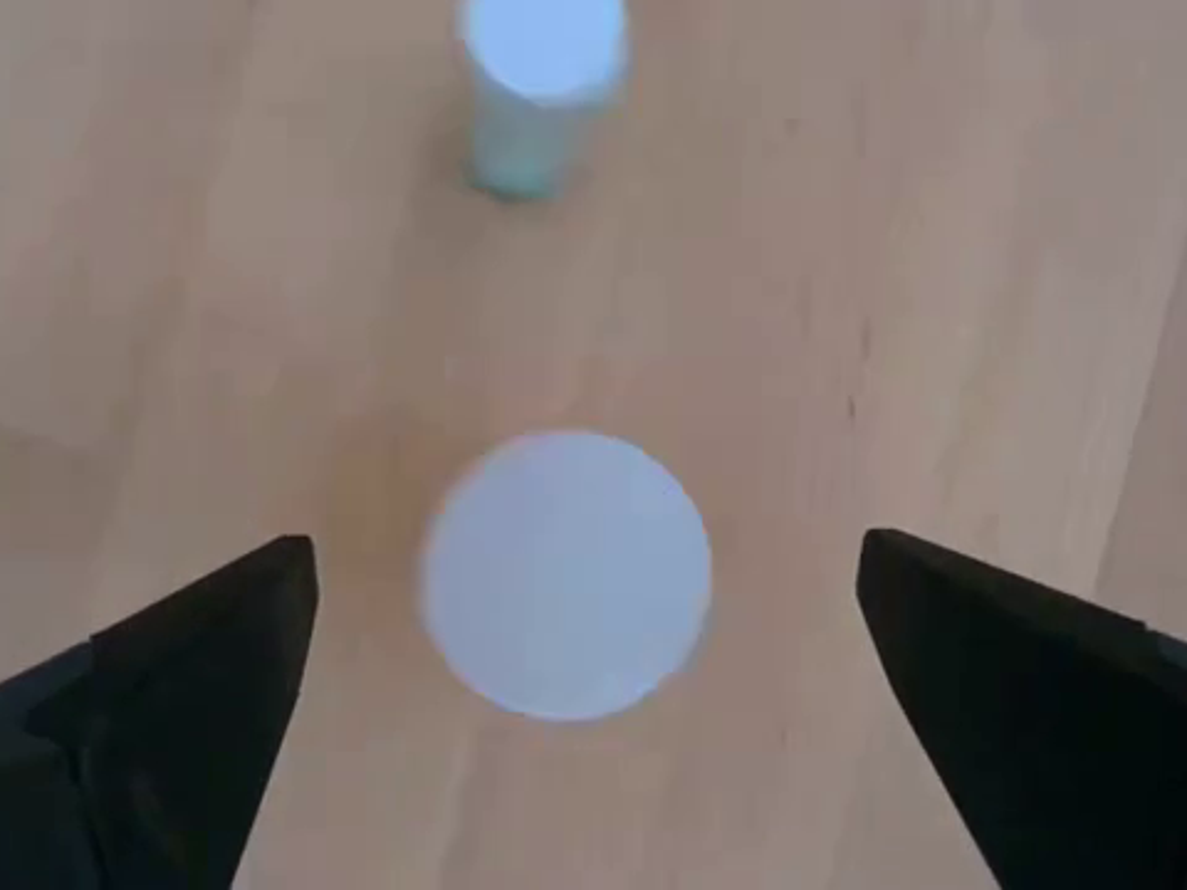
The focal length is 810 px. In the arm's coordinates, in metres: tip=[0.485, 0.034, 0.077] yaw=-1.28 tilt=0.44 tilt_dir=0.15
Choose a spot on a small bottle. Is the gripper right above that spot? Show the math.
Small bottle: pixel (550, 45)
Going straight down, the gripper lands at: (582, 566)
Error right in the image ≈ -0.004 m
Error up in the image ≈ 0.084 m
Image right, in the arm's axes = (cos(yaw), sin(yaw)) = (cos(-1.28), sin(-1.28)) = (0.287, -0.958)
Image up, in the arm's axes = (-sin(yaw), cos(yaw)) = (0.958, 0.287)
Move = error right * image right + error up * image up = -0.004 * (0.287, -0.958) + 0.084 * (0.958, 0.287) = (0.079, 0.028) m
Target = tip + move = (0.485, 0.034) + (0.079, 0.028) = (0.564, 0.062) m
Distance to move = sqrt(0.079^2 + 0.028^2) = 0.084 m
Lined up (within 0.02 m)? 0.084 >= 0.02, so no
